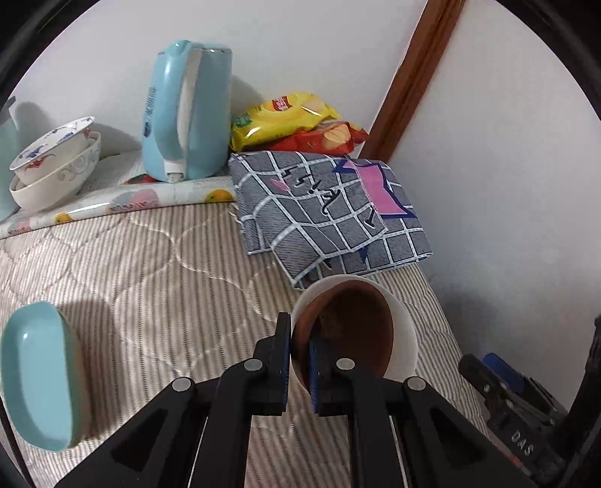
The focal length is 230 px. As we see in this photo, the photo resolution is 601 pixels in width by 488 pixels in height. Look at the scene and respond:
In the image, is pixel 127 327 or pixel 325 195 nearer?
pixel 127 327

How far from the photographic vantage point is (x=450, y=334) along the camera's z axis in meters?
0.281

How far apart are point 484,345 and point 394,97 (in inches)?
22.15

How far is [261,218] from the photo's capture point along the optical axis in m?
0.234

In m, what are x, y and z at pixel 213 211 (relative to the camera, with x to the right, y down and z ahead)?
(-0.111, -0.065, 0.288)

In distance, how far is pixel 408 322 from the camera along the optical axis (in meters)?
0.195

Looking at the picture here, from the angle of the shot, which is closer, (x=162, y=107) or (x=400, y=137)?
(x=162, y=107)

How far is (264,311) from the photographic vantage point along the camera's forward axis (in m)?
0.229

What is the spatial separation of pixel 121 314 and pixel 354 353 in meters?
0.217

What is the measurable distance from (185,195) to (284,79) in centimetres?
30.0

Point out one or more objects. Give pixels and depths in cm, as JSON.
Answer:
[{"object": "light blue kettle", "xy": [187, 112], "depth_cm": 21.6}, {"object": "brown saucer", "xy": [349, 326], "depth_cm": 13.2}, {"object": "folded grey checked cloth", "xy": [331, 214], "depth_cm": 29.0}, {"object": "white plate", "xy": [404, 330], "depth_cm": 19.4}]

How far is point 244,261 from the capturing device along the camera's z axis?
0.258 m

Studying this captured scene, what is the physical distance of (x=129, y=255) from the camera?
217mm

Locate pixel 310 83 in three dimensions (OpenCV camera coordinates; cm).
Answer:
(2.6, -35.6, 36.1)

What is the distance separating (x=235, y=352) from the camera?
19.6cm

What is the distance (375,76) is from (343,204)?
0.359 metres

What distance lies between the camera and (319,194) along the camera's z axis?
29.0 cm

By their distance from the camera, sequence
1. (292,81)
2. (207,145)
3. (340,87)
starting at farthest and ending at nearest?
(340,87)
(292,81)
(207,145)
